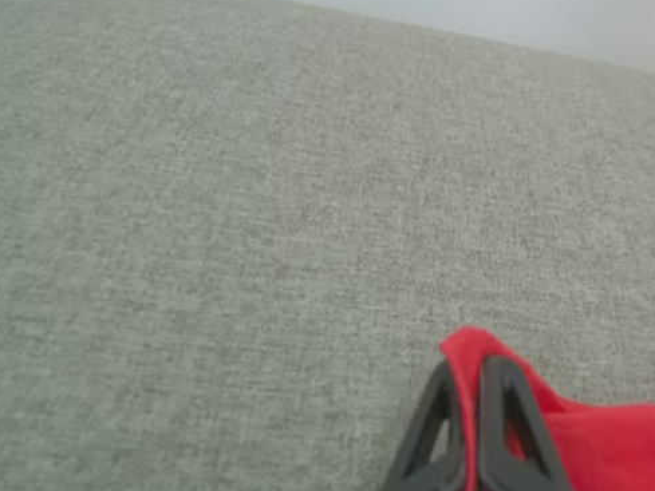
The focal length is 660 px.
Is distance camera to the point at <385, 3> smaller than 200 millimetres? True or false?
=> false
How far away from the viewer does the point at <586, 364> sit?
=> 120 millimetres
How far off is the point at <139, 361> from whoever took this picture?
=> 117 millimetres
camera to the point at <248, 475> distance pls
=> 101 millimetres
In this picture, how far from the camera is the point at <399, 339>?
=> 123 millimetres
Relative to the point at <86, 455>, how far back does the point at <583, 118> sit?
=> 106 millimetres
